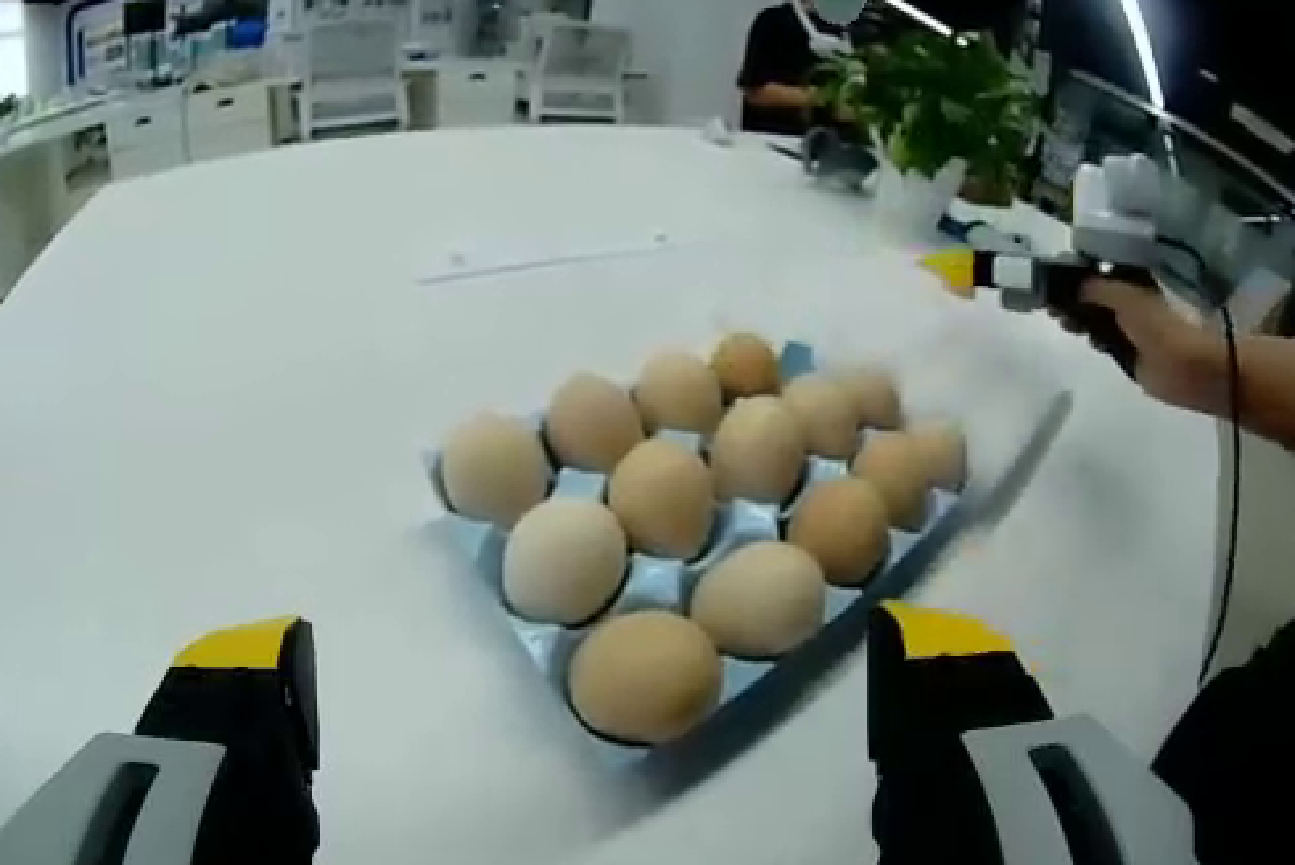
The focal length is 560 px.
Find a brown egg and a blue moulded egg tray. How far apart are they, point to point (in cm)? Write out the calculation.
Brown egg: at (662, 482), depth ≈ 19.3 cm
Blue moulded egg tray: at (656, 585), depth ≈ 17.3 cm
Difference in the image plane ≈ 3.1 cm
Depth difference = 19.3 − 17.3 = 2.0 cm
Distance = √(difference in the image plane² + depth difference²) = √(3.1² + 2.0²) = 3.7 cm
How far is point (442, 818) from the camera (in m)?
0.126
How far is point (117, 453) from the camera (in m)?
0.227
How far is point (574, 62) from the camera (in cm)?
250.2
